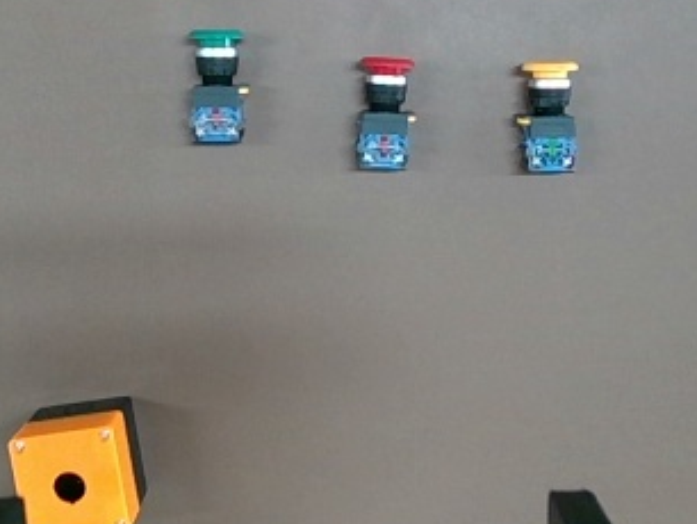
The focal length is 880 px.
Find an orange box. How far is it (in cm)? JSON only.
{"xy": [76, 456], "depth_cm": 59.5}
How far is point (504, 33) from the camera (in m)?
0.64
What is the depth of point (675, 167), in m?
0.65
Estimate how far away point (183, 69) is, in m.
0.63
